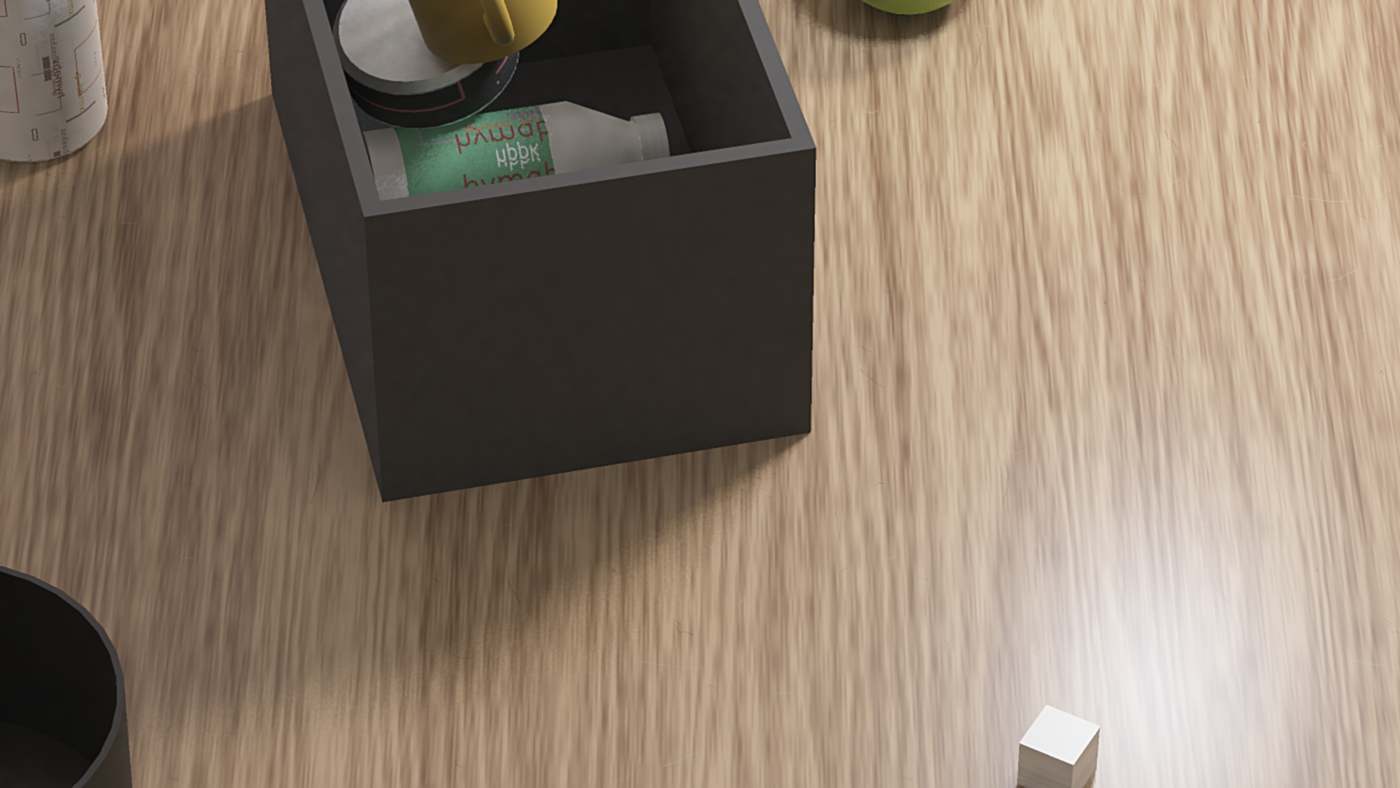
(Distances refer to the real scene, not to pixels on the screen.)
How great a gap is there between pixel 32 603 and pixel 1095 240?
577mm

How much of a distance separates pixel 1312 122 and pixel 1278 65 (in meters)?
0.046

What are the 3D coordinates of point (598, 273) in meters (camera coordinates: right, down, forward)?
(-0.045, -0.053, 2.149)

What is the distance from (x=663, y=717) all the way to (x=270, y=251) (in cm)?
36.1

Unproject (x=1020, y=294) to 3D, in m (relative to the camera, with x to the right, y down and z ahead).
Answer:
(0.152, -0.047, 2.314)

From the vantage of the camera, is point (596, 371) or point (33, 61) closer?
point (596, 371)

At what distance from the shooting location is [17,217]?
235.7 cm

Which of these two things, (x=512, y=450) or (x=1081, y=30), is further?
(x=1081, y=30)

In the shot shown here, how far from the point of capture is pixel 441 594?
216.8cm

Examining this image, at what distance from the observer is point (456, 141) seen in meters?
2.310

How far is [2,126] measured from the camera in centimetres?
236.7

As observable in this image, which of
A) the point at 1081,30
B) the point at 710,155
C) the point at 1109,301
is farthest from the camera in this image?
the point at 1081,30

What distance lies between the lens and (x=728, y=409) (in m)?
2.222

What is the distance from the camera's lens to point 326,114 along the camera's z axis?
218.2cm

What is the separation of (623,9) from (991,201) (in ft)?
0.704

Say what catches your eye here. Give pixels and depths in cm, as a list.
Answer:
- can [409,69]: 229.4 cm

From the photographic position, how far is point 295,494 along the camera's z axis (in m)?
2.215

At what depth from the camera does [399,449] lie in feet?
7.190
